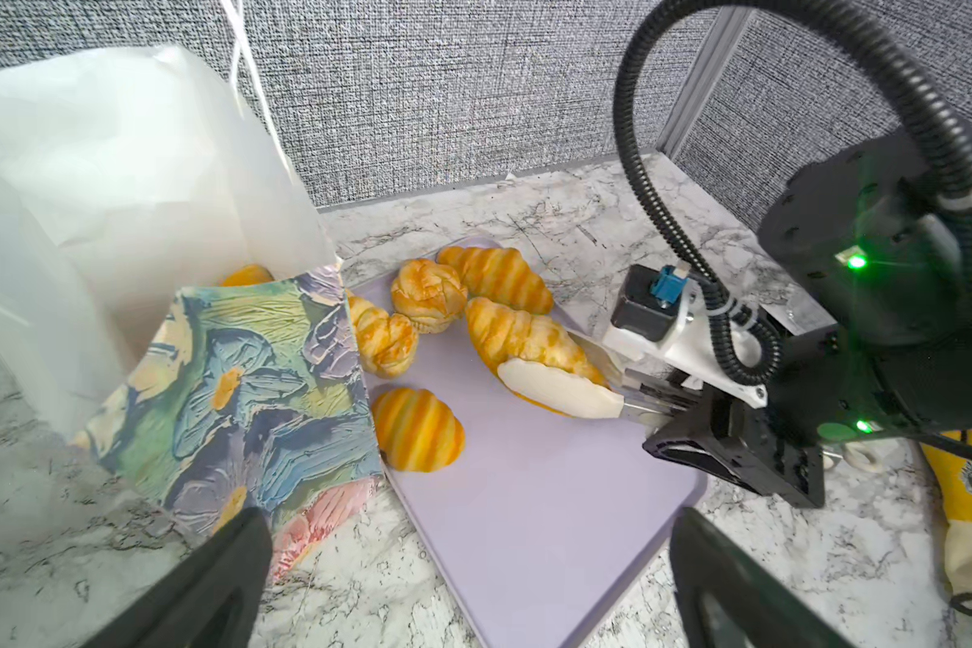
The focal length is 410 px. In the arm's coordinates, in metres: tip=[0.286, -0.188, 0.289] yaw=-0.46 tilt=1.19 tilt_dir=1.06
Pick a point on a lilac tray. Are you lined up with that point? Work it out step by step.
Lilac tray: pixel (543, 520)
Where the gripper would land if lowered straight down: (410, 636)
Offset right in the picture ~ 0.111 m
Offset up in the picture ~ 0.077 m
Picture right, in the arm's axes = (cos(yaw), sin(yaw)) = (cos(-0.46), sin(-0.46)) = (0.896, -0.444)
Picture up, in the arm's axes = (-sin(yaw), cos(yaw)) = (0.444, 0.896)
Move = offset right * picture right + offset up * picture up = 0.111 * (0.896, -0.444) + 0.077 * (0.444, 0.896) = (0.134, 0.020) m
Goal = tip + move = (0.286, -0.188) + (0.134, 0.020) = (0.420, -0.168) m
Length of the move = sqrt(0.134**2 + 0.020**2) = 0.135 m
Lined up (within 0.02 m)? 0.135 >= 0.02, so no
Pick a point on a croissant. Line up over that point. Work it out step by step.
Croissant: pixel (494, 270)
Where the gripper would land if lowered straight down: (410, 636)
Offset right in the picture ~ 0.072 m
Offset up in the picture ~ 0.316 m
Picture right, in the arm's axes = (cos(yaw), sin(yaw)) = (cos(-0.46), sin(-0.46)) = (0.896, -0.444)
Picture up, in the arm's axes = (-sin(yaw), cos(yaw)) = (0.444, 0.896)
Move = offset right * picture right + offset up * picture up = 0.072 * (0.896, -0.444) + 0.316 * (0.444, 0.896) = (0.205, 0.251) m
Goal = tip + move = (0.286, -0.188) + (0.205, 0.251) = (0.491, 0.063) m
Length of the move = sqrt(0.205**2 + 0.251**2) = 0.324 m
Lined up before the move (within 0.02 m)? 0.324 >= 0.02, so no
